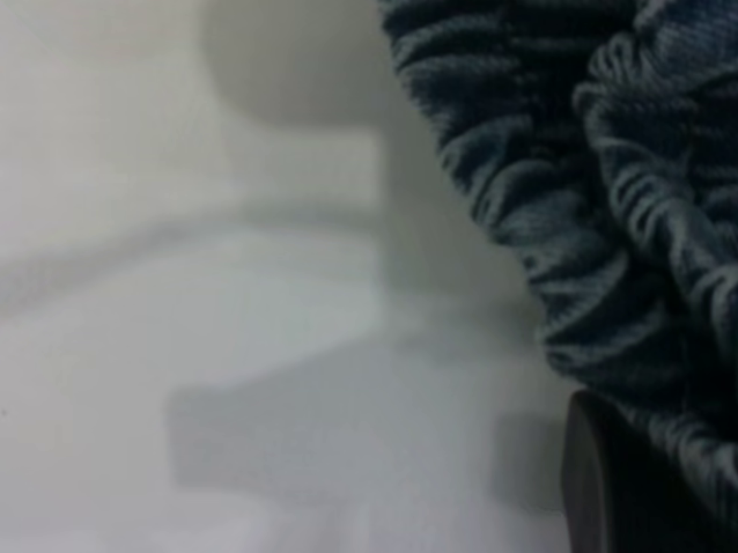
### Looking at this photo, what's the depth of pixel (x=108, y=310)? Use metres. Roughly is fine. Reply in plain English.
From where the picture was taken, pixel (x=108, y=310) is about 0.13 m away.

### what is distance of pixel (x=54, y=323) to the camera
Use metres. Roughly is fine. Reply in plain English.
The estimated depth of pixel (x=54, y=323) from the camera is 0.13 m.

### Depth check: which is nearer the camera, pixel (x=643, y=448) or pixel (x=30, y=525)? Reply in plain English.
In the comparison between pixel (x=643, y=448) and pixel (x=30, y=525), the closer to the camera is pixel (x=643, y=448).

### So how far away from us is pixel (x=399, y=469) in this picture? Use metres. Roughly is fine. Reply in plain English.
Pixel (x=399, y=469) appears at a camera distance of 0.13 m.

